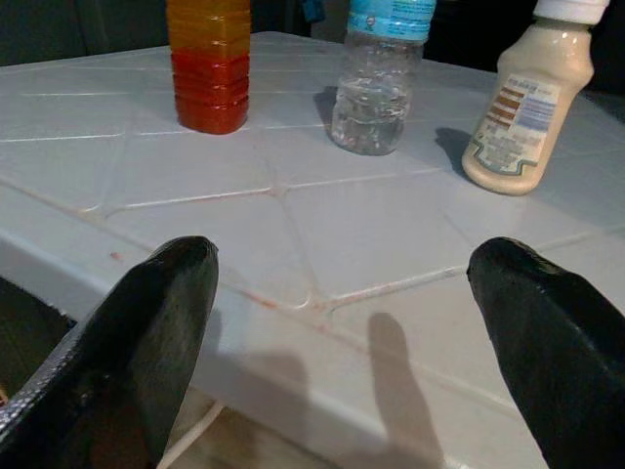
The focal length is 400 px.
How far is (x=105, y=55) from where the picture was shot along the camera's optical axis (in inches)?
20.65

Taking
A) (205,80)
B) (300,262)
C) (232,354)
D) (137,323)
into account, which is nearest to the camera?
(137,323)

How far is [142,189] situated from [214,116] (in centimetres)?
10.6

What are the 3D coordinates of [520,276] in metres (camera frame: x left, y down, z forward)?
(-0.043, 0.010, 0.080)

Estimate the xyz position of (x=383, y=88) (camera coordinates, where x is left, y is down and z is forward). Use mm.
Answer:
(-57, -110, 310)

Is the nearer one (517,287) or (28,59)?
(517,287)

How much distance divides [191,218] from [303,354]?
114 millimetres

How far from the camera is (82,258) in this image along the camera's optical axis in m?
0.199

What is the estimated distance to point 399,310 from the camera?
0.194 m

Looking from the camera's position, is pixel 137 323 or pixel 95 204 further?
pixel 95 204

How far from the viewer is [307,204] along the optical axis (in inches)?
10.44

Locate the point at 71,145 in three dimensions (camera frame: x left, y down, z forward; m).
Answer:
(0.179, -0.063, 0.296)

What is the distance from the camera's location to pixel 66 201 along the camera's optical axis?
0.776 ft

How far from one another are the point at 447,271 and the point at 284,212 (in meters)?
0.105

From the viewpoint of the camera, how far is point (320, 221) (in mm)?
250

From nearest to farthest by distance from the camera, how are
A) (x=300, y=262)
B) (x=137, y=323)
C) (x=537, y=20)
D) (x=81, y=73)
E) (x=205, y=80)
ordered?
1. (x=137, y=323)
2. (x=300, y=262)
3. (x=537, y=20)
4. (x=205, y=80)
5. (x=81, y=73)

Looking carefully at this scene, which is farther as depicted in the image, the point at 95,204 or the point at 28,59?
the point at 28,59

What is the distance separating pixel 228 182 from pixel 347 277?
118 mm

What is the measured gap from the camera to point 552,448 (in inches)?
2.79

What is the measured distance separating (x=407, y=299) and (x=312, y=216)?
8.5cm

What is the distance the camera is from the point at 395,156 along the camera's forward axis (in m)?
0.347

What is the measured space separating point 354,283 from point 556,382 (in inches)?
5.44

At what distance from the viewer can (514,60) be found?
0.887 feet
